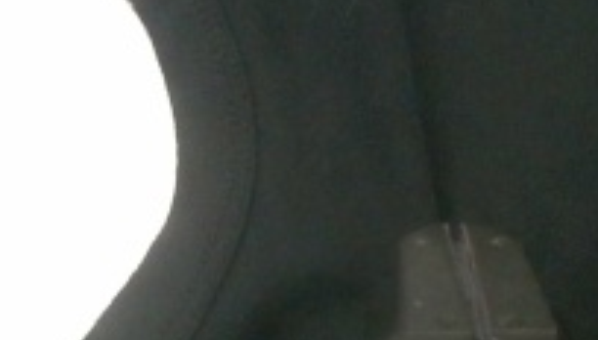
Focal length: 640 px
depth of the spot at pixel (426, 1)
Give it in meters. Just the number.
0.164
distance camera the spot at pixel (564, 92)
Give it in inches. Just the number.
6.0
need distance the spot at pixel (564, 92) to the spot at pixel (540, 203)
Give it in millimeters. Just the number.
30
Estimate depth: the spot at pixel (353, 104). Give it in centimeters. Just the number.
15.4
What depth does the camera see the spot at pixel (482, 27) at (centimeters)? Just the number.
16.0
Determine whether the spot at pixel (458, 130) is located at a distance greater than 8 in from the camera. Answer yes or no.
No
